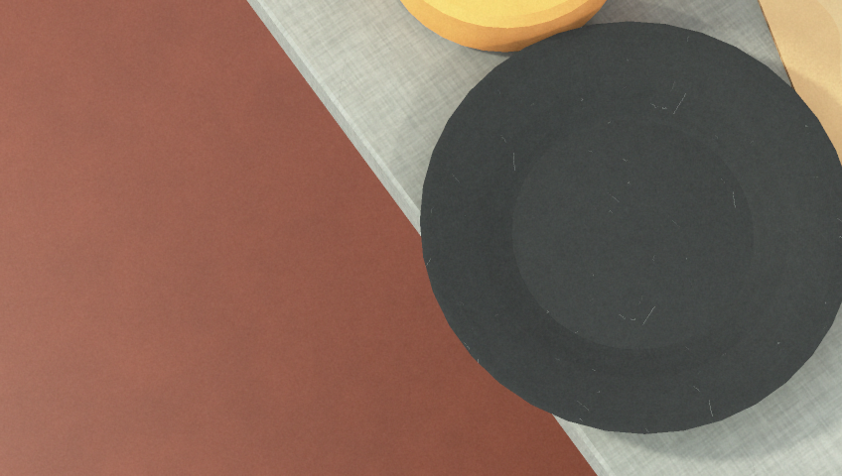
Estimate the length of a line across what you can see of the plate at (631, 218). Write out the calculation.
Physical size: about 18.8 cm
Opposite edges: (631, 21), (631, 432)
Size in the image = 432 - 21 = 411 px
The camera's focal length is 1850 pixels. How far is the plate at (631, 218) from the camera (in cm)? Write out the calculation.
Distance = focal length * physical size / size in the image = 1850 * 18.8 / 411 = 84.6 cm
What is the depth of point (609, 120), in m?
0.84
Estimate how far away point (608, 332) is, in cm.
80.8
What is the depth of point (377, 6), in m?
0.86
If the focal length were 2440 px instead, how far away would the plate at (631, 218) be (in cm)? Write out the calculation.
Distance = focal length * physical size / size in the image = 2440 * 18.8 / 411 = 111.6 cm
